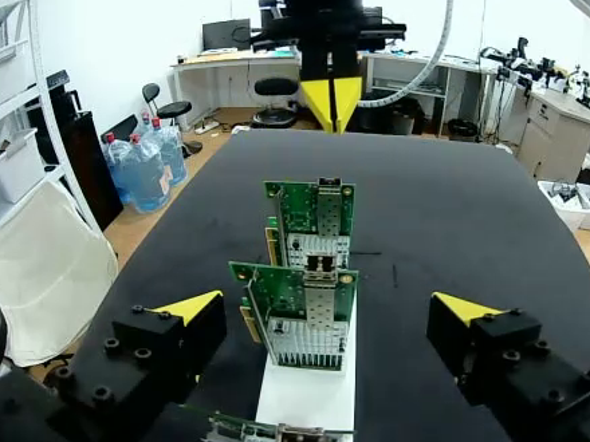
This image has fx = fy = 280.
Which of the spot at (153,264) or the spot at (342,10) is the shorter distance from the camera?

the spot at (342,10)

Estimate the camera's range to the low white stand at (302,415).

roughly 19.4 cm

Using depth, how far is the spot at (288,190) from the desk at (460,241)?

roughly 27.1 cm

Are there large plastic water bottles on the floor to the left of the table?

Yes, there are.

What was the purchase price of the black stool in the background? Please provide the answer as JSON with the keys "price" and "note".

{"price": null, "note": "The purchase price of the stool cannot be determined from the photo."}

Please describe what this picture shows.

The picture shows green circuit boards with metal brackets standing upright in a row on a white support atop a dark table, with black and yellow gripper parts around them and a cluttered workroom in the background.

